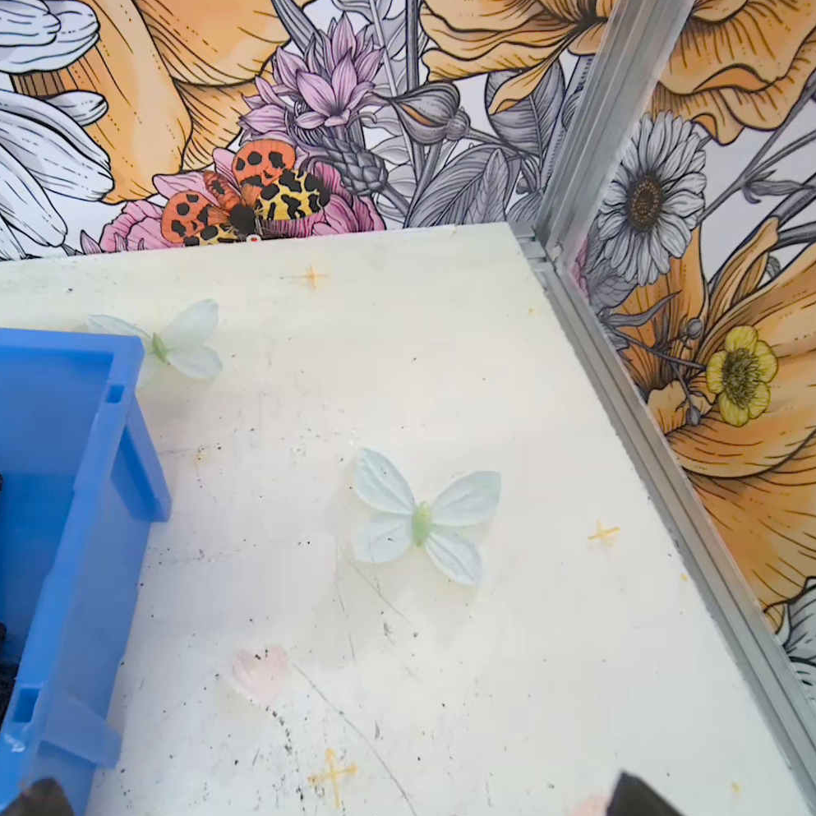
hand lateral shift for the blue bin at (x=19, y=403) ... left by 18 centimetres
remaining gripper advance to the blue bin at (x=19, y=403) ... 25 centimetres
